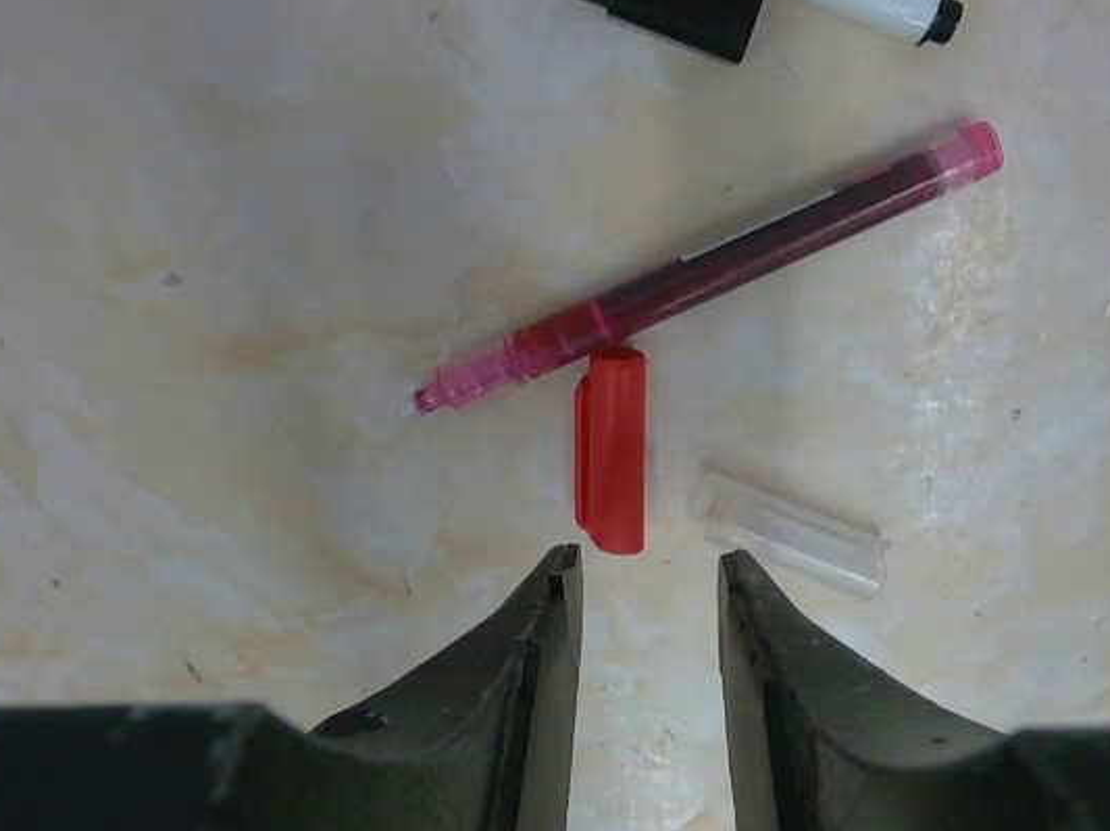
Operator: Tell me how far into the scene the pen seen at <963, 159> sits, measured from the camera. Use centimetres. No need to be exact.
Robot: 14 cm.
Operator: Please tell me how long the red cap is. Use centimetres. No need to be exact.
Robot: 4 cm.
Operator: What's the length of the vector from the red cap seen at <607, 461> to the pen seen at <963, 159> (centimetres)? No need to be exact.
Robot: 9 cm.
